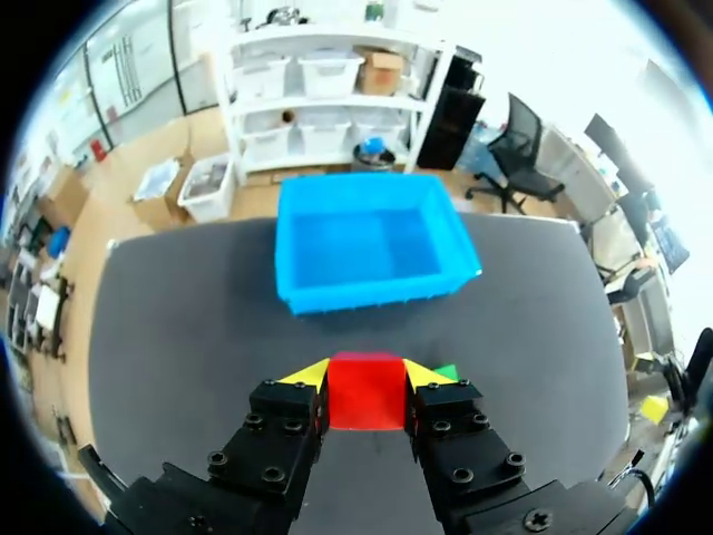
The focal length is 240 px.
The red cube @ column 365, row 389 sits 93 mm from the camera.
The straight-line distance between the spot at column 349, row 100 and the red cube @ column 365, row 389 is 1272 mm.
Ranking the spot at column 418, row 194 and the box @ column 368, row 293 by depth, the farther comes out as the spot at column 418, row 194.
